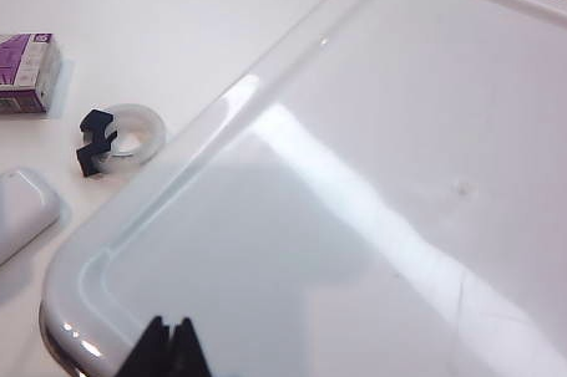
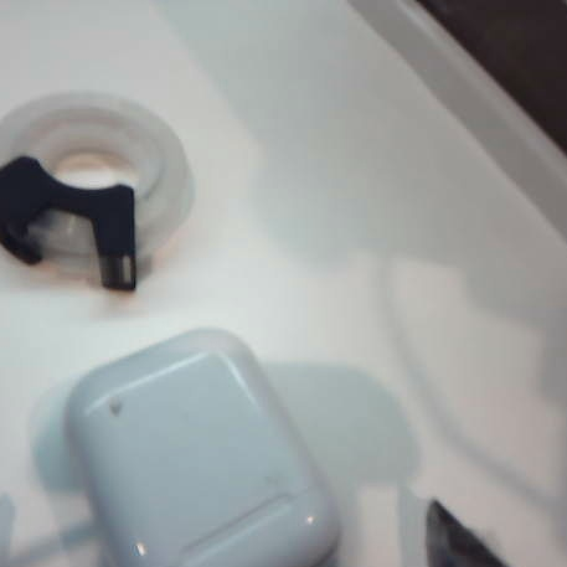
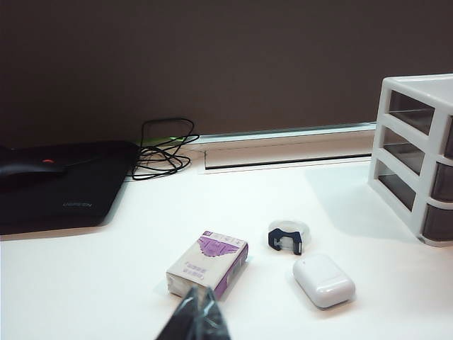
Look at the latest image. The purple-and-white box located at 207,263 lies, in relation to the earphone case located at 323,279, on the left side of it in the image.
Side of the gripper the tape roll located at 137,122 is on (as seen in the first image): left
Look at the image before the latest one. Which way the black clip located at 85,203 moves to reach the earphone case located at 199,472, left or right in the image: right.
